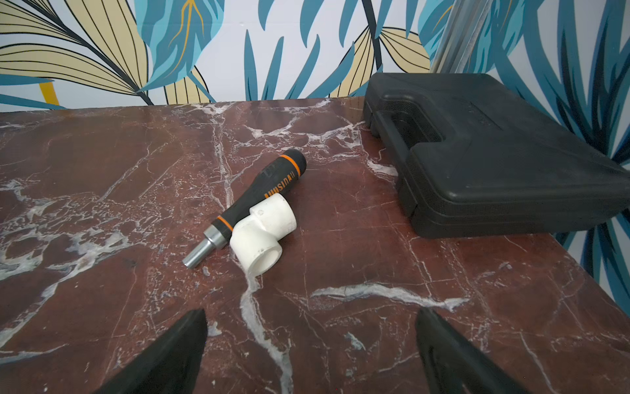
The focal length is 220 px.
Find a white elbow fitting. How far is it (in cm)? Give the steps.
Position in the image: (270, 222)
Endpoints: (245, 217), (281, 250)
Apparent size = sqrt((281 - 245)^2 + (250 - 217)^2) = 49 px
True size: about 4.1 cm
Distance from the camera = focal length * true size / apparent size = 220 * 4.1 / 49 = 18.4 cm
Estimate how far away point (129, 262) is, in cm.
20.0
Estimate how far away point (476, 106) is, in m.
0.263
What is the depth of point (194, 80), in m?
0.385
